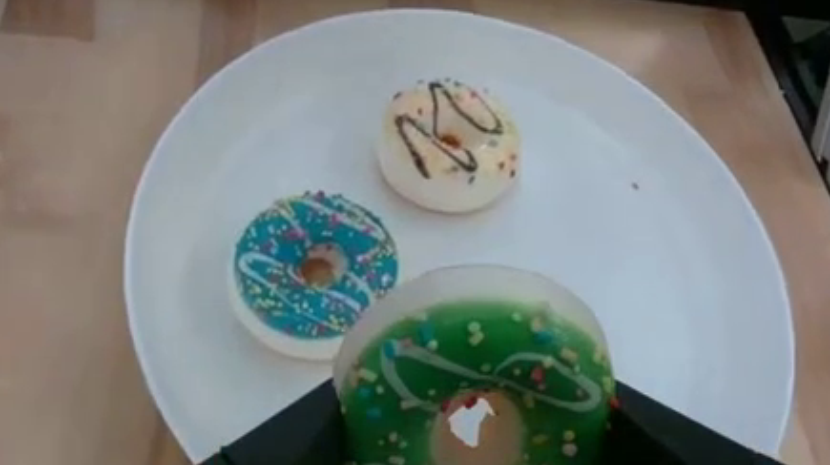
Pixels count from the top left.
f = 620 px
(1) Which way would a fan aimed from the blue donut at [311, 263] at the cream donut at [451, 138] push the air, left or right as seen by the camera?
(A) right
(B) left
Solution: (A) right
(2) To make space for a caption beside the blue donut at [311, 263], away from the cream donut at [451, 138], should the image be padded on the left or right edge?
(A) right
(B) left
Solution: (B) left
